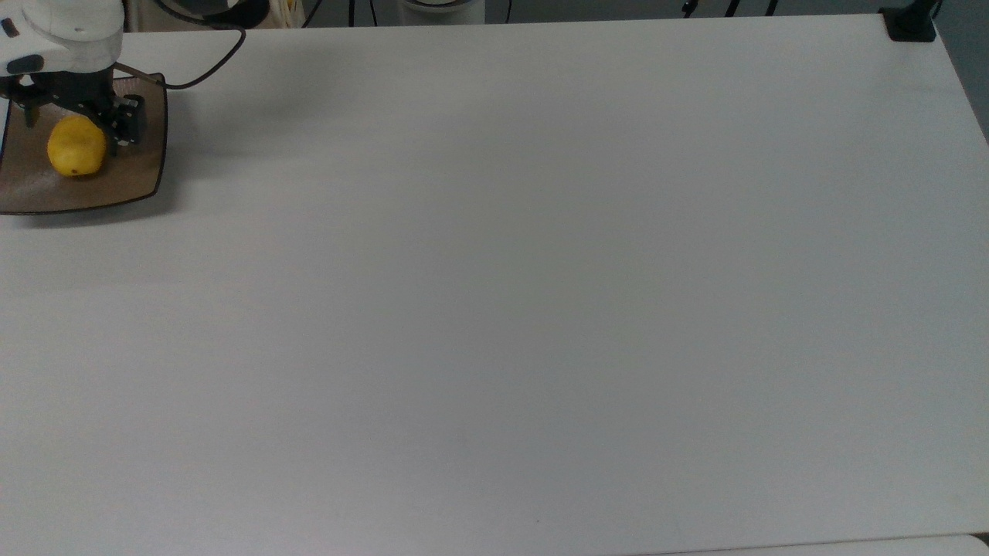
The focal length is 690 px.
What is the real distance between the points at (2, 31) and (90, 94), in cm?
10.1
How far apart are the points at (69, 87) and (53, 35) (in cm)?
7.9
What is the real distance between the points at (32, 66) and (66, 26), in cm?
5.9
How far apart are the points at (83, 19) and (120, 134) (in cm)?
20.0
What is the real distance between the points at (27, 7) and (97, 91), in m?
0.116
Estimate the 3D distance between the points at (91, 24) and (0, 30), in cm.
8.4
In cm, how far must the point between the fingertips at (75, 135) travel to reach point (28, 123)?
4.8
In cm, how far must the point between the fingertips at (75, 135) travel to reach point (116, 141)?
5.8
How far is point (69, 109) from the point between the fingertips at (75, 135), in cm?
6.6
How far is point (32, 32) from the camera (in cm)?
65.2
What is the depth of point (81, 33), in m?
0.654
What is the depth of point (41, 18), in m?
0.639
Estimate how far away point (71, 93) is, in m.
0.726
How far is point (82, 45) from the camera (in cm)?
66.4
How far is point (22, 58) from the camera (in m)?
0.648
